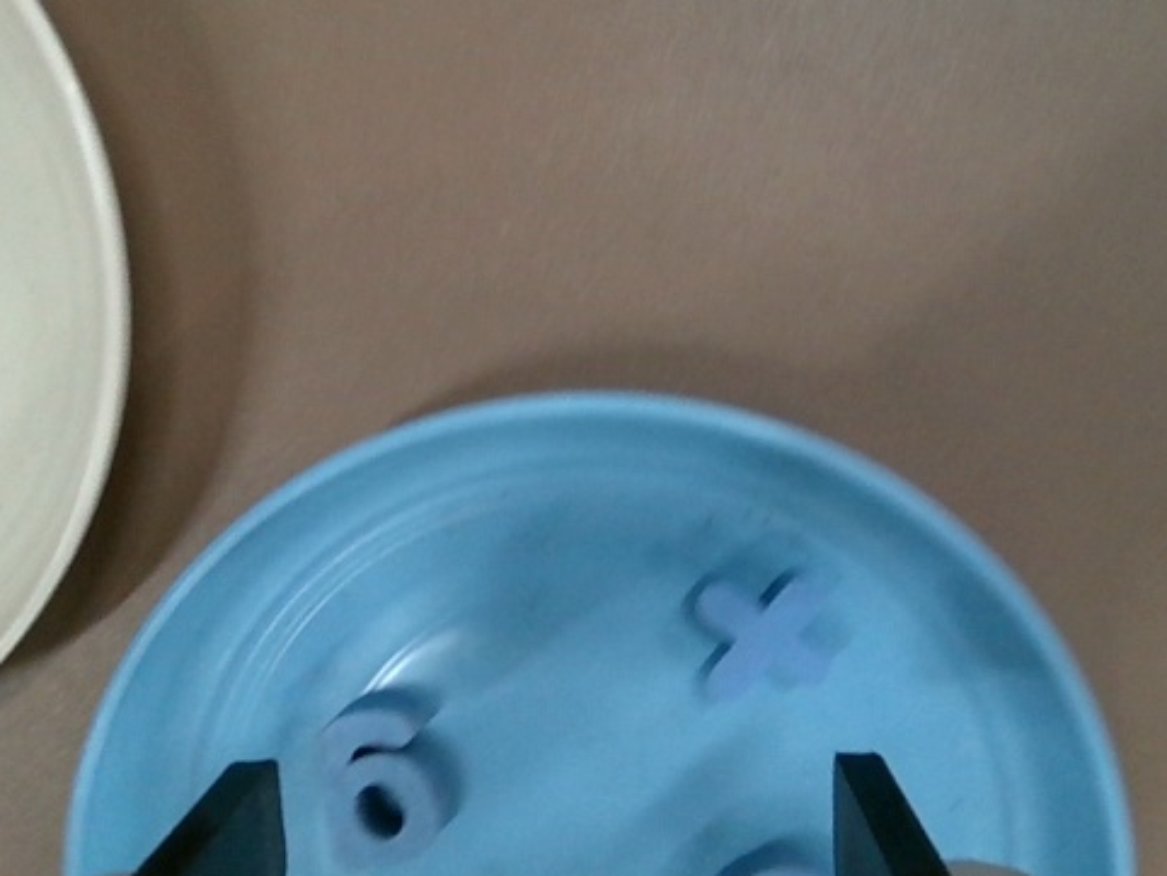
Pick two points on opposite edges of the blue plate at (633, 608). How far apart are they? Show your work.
Physical size ≈ 18.0 cm
Opposite edges: (105, 701), (1090, 701)
Apparent size = 1090 - 105 = 985 px
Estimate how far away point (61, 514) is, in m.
0.170
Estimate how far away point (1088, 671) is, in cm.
19.6
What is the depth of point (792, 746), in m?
0.194
